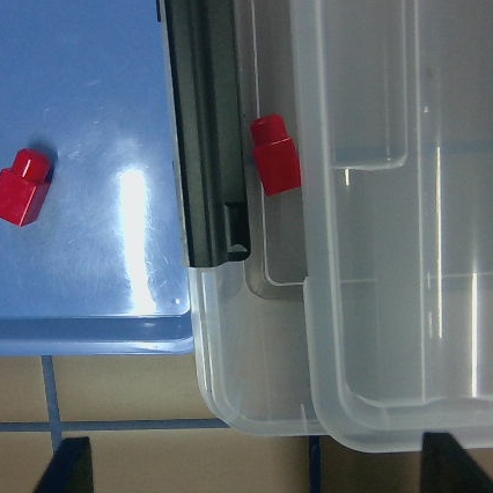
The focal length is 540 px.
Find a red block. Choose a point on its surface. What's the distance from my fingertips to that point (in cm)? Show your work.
Where the fingertips would meet: pixel (252, 445), depth ≈ 16.0 cm
Red block: pixel (19, 193), depth ≈ 41.9 cm
Ahead = object depth − fingertip depth = 41.9 − 16.0 = 25.9 cm
Right of the fingertips ≈ -16.3 cm
Down from the fingertips ≈ -10.4 cm
Distance = √(ahead² + right² + down²) = √(25.9² + (-16.3)² + (-10.4)²) = 32.3 cm
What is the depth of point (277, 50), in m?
0.413
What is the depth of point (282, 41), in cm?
41.2
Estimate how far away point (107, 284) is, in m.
0.464
